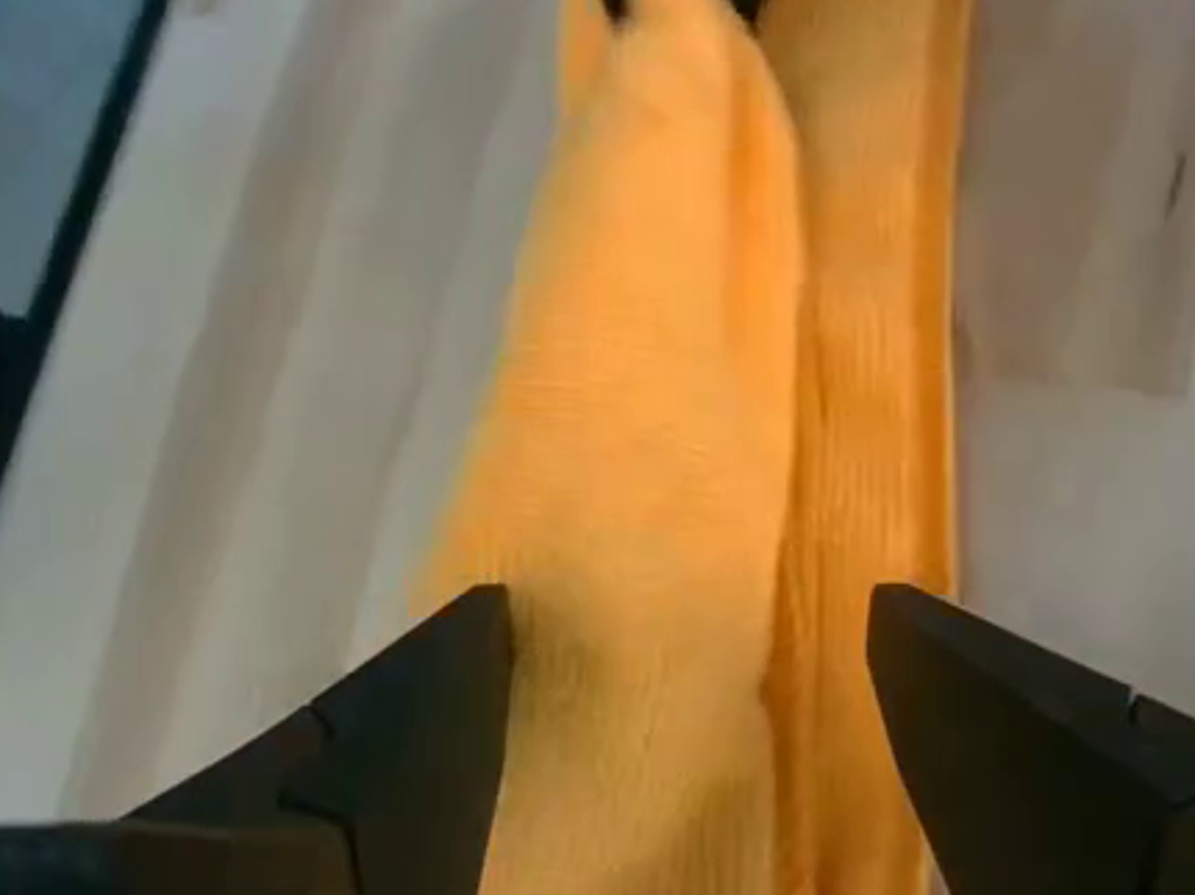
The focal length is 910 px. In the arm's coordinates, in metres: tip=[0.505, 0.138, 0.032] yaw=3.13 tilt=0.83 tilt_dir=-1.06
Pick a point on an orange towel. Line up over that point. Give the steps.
Orange towel: pixel (660, 501)
Where the gripper would land: (762, 643)
Offset right in the picture ≈ -0.009 m
Offset up in the picture ≈ 0.018 m
Picture right, in the arm's axes = (cos(yaw), sin(yaw)) = (cos(3.13), sin(3.13)) = (-1.000, 0.012)
Picture up, in the arm's axes = (-sin(yaw), cos(yaw)) = (-0.012, -1.000)
Move = offset right × picture right + offset up × picture up = -0.009 × (-1.000, 0.012) + 0.018 × (-0.012, -1.000) = (0.009, -0.018) m
New position = tip + move = (0.505, 0.138) + (0.009, -0.018) = (0.514, 0.120) m
Distance to move = √(0.009² + (-0.018)²) = 0.02012 m
Lined up before moving (within 0.02 m)? 0.02012 ≥ 0.02, so no
